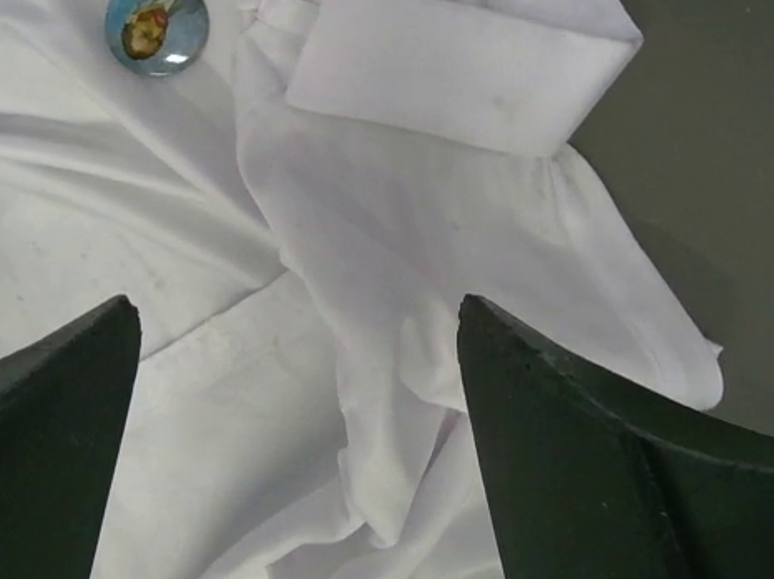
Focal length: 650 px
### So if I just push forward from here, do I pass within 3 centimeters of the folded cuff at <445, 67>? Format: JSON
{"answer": false}

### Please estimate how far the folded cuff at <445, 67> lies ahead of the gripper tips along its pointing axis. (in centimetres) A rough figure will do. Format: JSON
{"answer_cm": 11}

